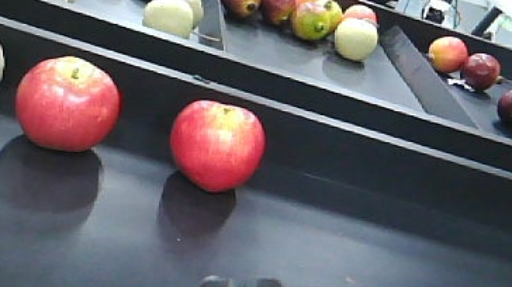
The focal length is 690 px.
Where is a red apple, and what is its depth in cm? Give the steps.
Location: (66, 100)
Opposite edges: (16, 104), (120, 104)
Apparent span = 120 - 16 = 104 px
Real span: about 9.9 cm
Depth = focal length * real span / apparent span = 690 * 9.9 / 104 = 65.7 cm
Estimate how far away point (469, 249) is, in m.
0.804
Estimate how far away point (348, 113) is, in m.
0.935
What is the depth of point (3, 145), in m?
0.682
